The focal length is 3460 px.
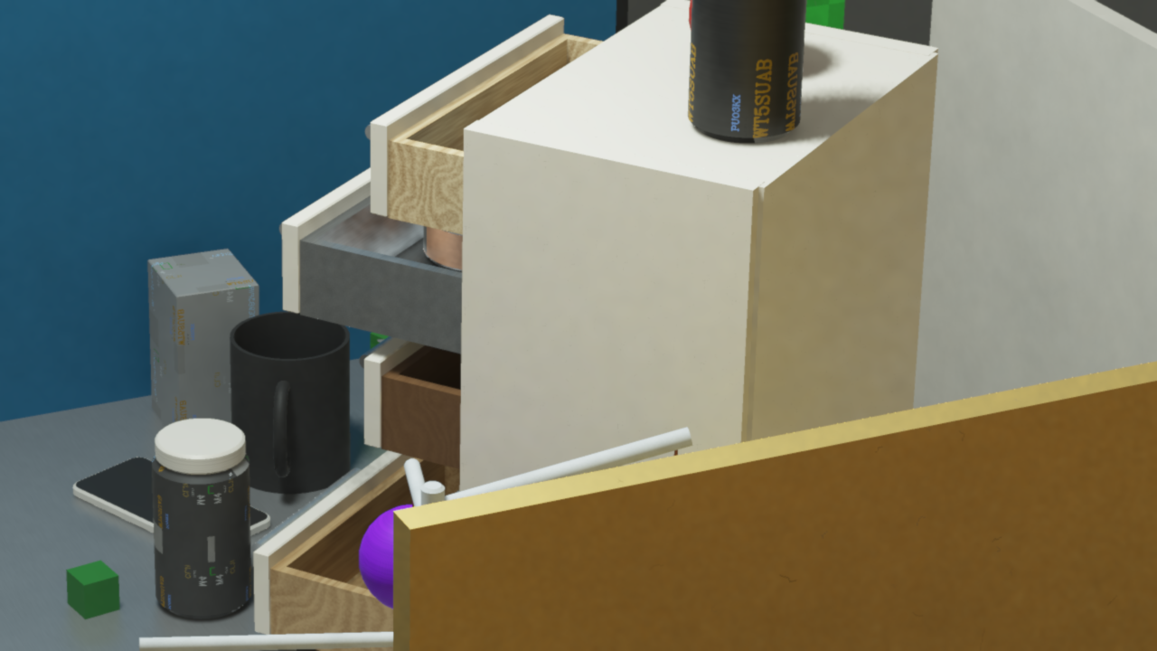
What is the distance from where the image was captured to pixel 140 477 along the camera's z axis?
2639 millimetres

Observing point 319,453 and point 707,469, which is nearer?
point 707,469

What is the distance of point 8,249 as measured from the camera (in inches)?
105.75

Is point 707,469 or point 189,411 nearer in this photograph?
point 707,469

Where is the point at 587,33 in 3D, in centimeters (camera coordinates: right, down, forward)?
(0.7, -24.0, 284.2)

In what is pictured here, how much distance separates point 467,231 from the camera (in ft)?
7.114

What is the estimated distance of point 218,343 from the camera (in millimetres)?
2683

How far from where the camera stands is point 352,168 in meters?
2.794

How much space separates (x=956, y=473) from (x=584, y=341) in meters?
0.459

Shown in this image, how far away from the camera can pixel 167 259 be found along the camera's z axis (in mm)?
2717

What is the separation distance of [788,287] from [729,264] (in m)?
0.065

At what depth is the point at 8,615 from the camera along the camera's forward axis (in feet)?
8.059

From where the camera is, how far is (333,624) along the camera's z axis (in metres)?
2.373

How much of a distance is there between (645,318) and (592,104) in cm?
15.1

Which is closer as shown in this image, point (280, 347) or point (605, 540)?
point (605, 540)

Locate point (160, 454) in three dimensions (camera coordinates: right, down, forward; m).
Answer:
(-0.292, 0.090, 2.416)

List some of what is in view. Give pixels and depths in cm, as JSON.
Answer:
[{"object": "block", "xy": [93, 589], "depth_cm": 244.8}, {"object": "box", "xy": [195, 332], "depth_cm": 267.2}]

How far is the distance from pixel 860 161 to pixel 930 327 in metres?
0.914
